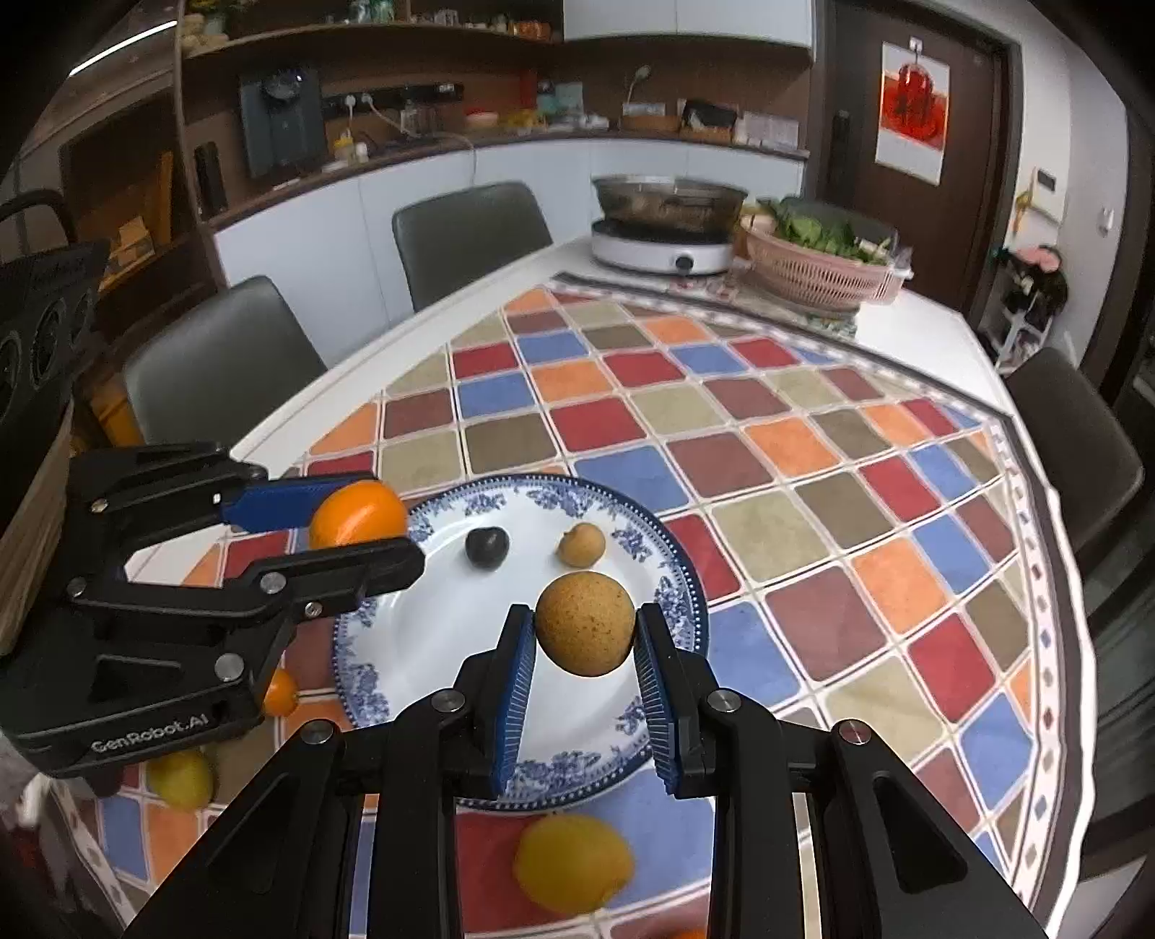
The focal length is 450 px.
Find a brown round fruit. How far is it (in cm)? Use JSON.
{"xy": [583, 617], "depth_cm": 10.9}
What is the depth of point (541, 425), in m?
0.38
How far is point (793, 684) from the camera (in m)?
0.21
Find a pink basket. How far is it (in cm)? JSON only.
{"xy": [808, 278], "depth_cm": 49.7}
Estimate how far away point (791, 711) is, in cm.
20.4
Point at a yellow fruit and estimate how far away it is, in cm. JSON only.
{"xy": [571, 862], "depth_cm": 12.8}
